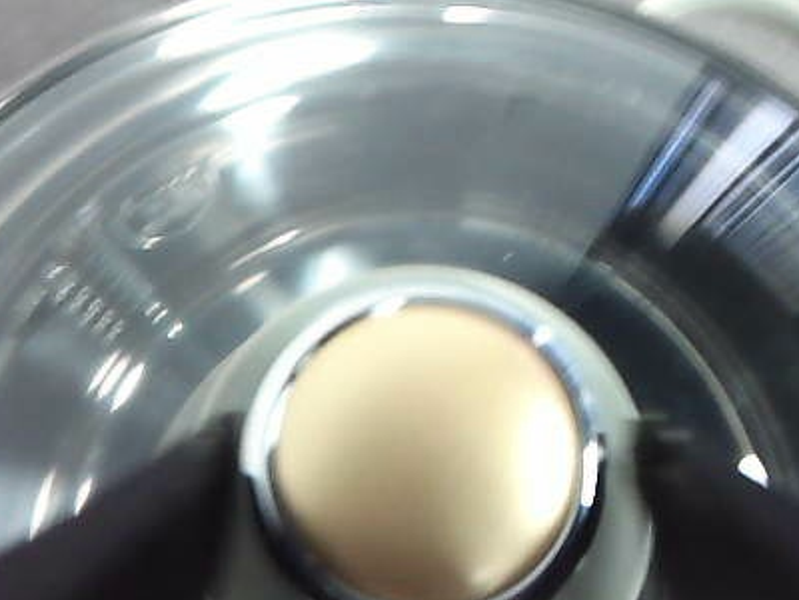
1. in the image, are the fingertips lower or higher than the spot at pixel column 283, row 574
In the image, the fingertips appear higher than the spot at pixel column 283, row 574.
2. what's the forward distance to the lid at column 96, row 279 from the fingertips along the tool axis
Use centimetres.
7.8 cm or so.
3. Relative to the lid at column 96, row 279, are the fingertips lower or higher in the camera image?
In the camera image, the fingertips appear lower than the lid at column 96, row 279.
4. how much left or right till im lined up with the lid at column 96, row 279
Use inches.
That's 3.1 in to the left.
